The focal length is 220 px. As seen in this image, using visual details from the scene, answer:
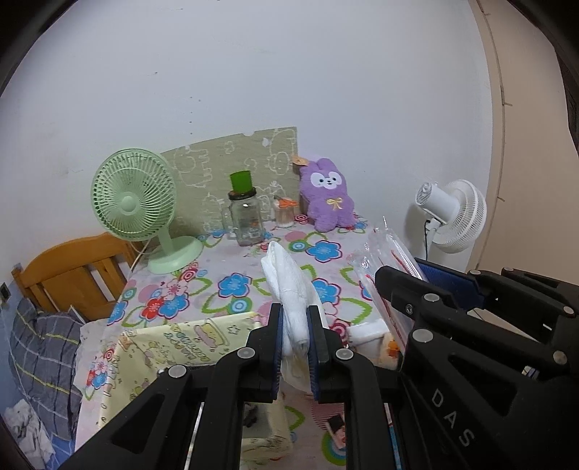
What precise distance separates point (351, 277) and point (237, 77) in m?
0.59

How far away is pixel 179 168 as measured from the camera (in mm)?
550

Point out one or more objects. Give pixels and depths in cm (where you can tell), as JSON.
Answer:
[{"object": "small toothpick jar", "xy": [284, 213], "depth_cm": 61.3}, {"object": "glass jar", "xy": [246, 221]}, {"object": "floral table", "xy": [232, 286], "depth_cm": 43.7}, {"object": "green desk fan", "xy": [138, 203], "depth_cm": 36.1}, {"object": "yellow fabric box", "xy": [174, 347], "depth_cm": 23.7}, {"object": "purple plush bunny", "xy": [327, 197], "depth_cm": 57.2}]

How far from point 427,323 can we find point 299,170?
24.98 inches

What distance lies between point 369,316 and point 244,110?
586 millimetres

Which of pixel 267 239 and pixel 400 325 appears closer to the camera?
pixel 400 325

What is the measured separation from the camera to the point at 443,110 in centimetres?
61.0

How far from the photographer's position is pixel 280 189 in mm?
660

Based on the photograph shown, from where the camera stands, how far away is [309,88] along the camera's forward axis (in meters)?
0.52

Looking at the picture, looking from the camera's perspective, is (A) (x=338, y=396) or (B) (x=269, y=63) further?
(B) (x=269, y=63)

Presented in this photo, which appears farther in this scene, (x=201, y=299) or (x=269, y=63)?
(x=269, y=63)

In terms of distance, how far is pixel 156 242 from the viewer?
62.3cm

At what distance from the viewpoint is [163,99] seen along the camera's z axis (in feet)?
1.41

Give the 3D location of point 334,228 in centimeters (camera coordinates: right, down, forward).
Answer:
(11.6, -6.7, 59.6)

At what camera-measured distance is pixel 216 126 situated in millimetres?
520

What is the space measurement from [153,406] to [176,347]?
0.755 ft

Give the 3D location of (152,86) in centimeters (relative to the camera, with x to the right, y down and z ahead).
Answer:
(-39.0, -46.4, 39.6)

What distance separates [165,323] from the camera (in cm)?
35.7
